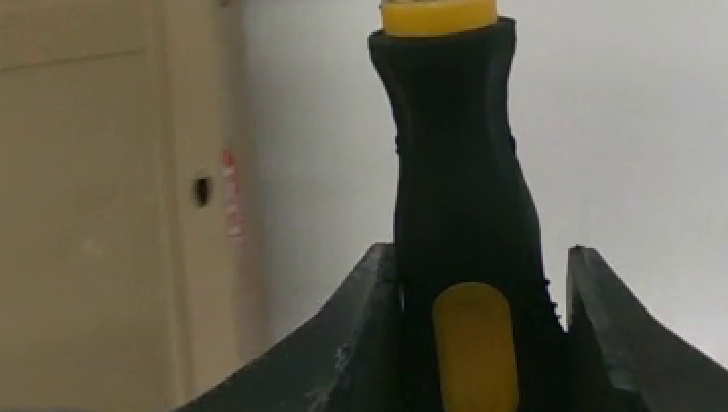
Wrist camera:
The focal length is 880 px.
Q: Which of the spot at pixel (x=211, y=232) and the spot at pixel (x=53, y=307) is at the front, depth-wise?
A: spot at pixel (x=211, y=232)
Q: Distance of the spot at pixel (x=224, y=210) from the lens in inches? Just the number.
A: 13.6
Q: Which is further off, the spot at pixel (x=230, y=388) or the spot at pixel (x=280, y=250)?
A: spot at pixel (x=280, y=250)
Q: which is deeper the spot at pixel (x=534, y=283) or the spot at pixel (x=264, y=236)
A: spot at pixel (x=264, y=236)
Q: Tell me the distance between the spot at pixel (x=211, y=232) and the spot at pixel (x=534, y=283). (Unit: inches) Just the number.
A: 9.0
